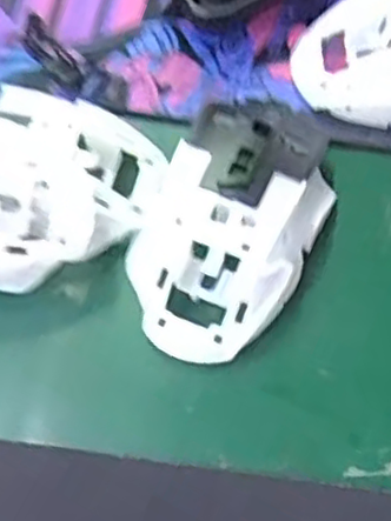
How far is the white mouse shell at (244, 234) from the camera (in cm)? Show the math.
Edges: (288, 108), (170, 356)
Real size ~ 11.1 cm
Apparent size = sqrt((288 - 170)**2 + (356 - 108)**2) = 275 px
Focal length ~ 810 px
Distance from the camera = focal length * real size / apparent size = 810 * 11.1 / 275 = 32.7 cm
